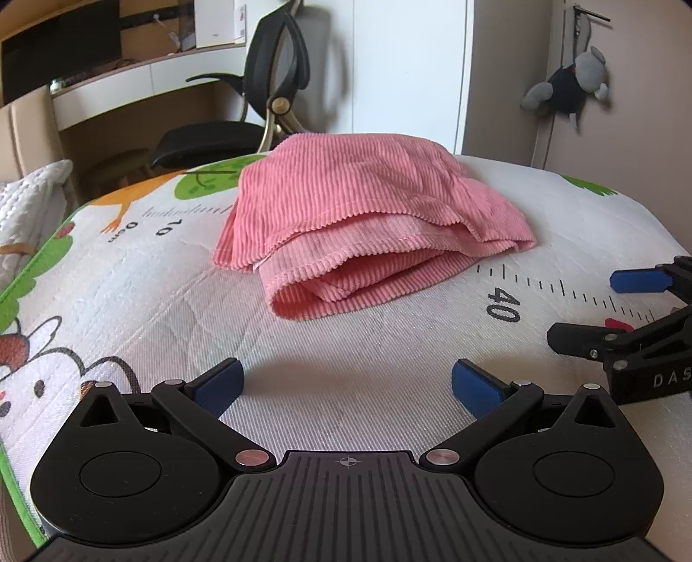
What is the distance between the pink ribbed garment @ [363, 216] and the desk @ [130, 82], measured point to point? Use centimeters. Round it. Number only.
138

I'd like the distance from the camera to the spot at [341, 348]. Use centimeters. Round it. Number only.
17

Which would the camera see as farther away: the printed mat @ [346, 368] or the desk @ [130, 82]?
desk

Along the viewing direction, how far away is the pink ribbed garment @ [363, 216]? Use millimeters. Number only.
191

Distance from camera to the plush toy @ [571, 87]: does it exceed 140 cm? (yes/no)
no

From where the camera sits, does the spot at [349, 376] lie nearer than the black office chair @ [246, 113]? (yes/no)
yes

